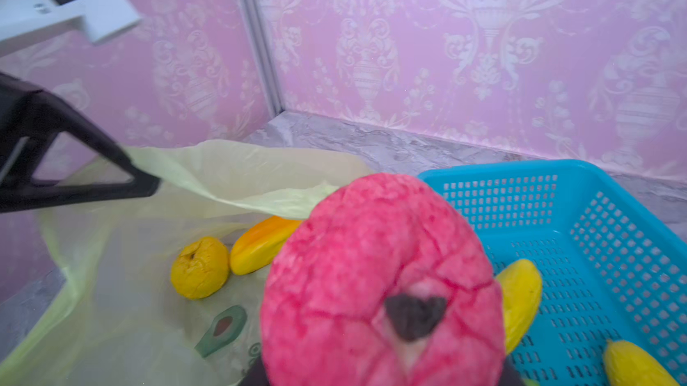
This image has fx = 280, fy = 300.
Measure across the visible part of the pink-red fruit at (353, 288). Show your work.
True span ≈ 5.7 cm
Opposite edges: (265, 288), (501, 288)
Span in the image = 501 - 265 = 236 px
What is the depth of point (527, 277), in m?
0.32
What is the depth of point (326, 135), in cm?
71.3
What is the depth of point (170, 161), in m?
0.20
